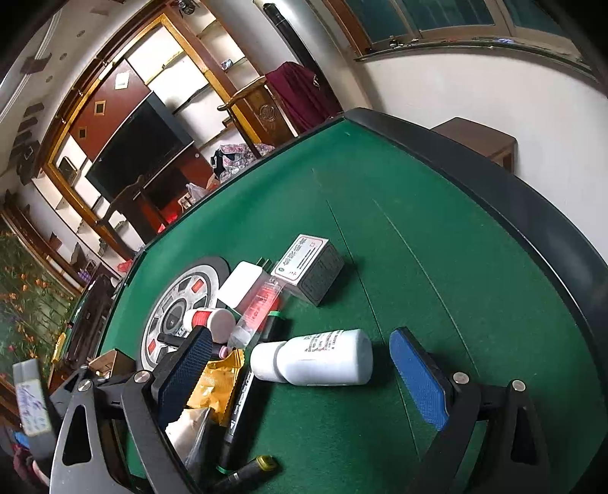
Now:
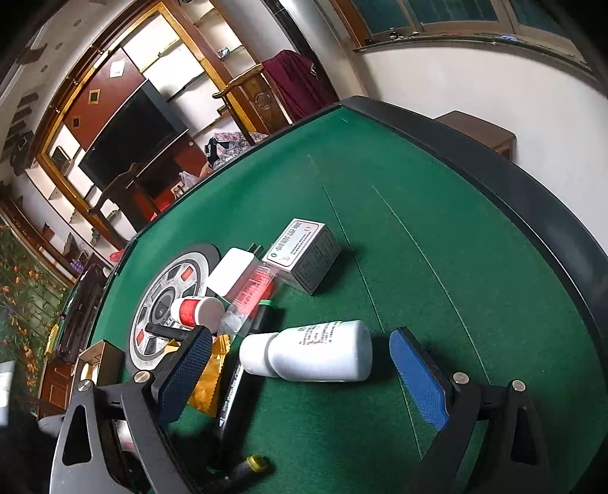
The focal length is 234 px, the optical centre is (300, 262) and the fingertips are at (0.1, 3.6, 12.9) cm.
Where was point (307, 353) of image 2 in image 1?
[312, 360]
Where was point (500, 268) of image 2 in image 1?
[493, 277]
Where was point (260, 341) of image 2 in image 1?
[269, 349]
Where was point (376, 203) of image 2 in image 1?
[377, 216]
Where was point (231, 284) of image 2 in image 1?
[241, 297]
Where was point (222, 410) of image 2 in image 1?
[233, 414]
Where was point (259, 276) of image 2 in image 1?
[266, 292]
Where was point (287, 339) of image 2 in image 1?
[294, 347]
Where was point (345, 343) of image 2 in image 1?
[347, 350]
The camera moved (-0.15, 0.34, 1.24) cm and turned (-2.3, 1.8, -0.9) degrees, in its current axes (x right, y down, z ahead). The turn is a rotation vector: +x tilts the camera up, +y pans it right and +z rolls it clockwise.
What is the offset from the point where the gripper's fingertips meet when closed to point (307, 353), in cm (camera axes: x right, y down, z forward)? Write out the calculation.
Match in image 1: (312, 360)
Lens distortion: small
Without the rotation = (312, 360) rotated by (2.3, -1.8, 0.9) degrees = (303, 349)
Disparity in x = 303 − 307 = -4 px, too small to triangulate
Depth by eye ≈ 11.8 cm
Right of the camera ≈ 0.4 cm
Down from the camera ≈ 4.9 cm
From the fingertips = (right, down, depth) − fingertips = (0.4, 4.9, 11.8) − (0.1, 3.6, 12.9) = (0.3, 1.3, -1.1) cm
Between the fingers? yes
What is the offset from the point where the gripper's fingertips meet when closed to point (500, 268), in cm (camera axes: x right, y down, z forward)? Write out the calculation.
Match in image 1: (493, 277)
Lens distortion: too large to triangulate
Depth by eye ≈ 11.5 cm
Right of the camera ≈ 13.5 cm
Down from the camera ≈ 0.4 cm
From the fingertips = (right, down, depth) − fingertips = (13.5, 0.4, 11.5) − (0.1, 3.6, 12.9) = (13.4, -3.2, -1.4) cm
Between the fingers? no
